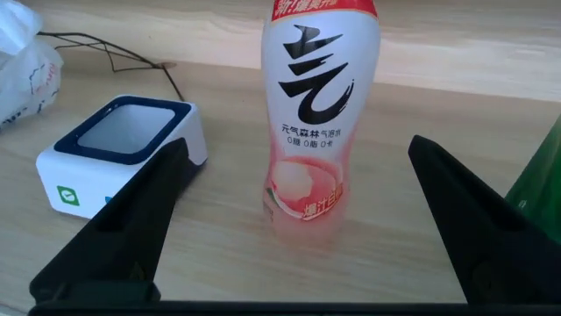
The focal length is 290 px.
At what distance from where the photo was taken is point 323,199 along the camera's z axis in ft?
0.621

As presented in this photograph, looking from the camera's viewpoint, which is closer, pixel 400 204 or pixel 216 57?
pixel 400 204

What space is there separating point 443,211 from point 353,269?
128mm

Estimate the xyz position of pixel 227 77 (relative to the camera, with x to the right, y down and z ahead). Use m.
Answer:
(-0.092, -0.139, 0.497)

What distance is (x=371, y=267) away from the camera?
0.686 feet

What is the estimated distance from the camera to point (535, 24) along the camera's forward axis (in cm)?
38.1

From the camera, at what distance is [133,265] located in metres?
0.075

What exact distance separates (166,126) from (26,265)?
0.140 meters

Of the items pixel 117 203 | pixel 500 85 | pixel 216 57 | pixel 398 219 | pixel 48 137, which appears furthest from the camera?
pixel 216 57

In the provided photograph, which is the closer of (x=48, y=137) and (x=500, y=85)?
(x=48, y=137)

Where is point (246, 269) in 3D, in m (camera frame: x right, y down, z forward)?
(-0.024, 0.080, 0.205)

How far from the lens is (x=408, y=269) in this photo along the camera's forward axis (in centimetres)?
20.8

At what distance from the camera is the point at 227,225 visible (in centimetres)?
23.7

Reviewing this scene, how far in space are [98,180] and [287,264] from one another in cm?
15.4

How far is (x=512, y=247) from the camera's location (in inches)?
2.75

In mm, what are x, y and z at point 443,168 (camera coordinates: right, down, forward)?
(56, 4, 97)

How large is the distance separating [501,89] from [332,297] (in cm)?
44.2

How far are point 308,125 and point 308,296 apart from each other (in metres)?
0.116

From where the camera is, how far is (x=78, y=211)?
0.756 feet

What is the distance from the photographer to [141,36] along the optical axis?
58.0cm

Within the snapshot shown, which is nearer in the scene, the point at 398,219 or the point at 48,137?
the point at 398,219

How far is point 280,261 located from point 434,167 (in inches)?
5.64

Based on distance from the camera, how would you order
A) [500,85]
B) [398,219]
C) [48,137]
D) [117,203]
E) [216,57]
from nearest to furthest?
[117,203] < [398,219] < [48,137] < [500,85] < [216,57]
